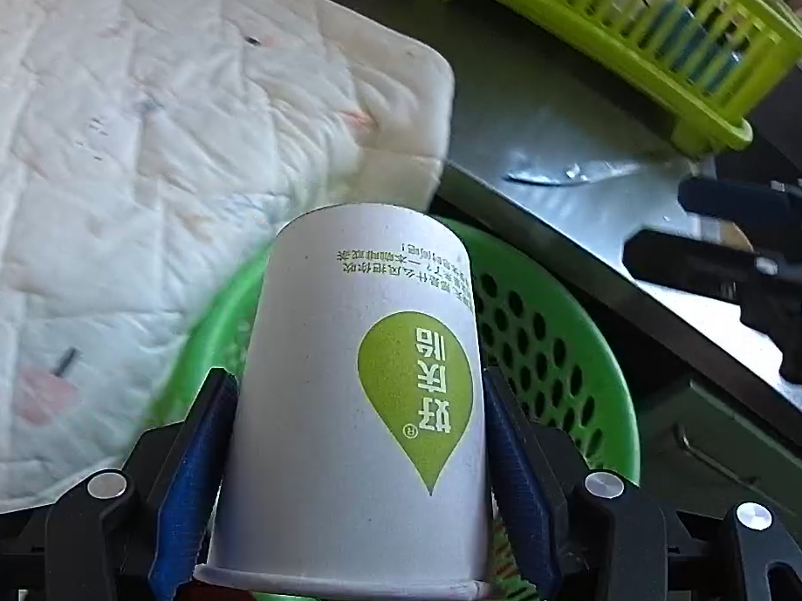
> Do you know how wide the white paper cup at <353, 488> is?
0.05 m.
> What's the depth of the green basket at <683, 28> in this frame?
0.39 m.
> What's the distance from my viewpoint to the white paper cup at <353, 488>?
0.08 m.
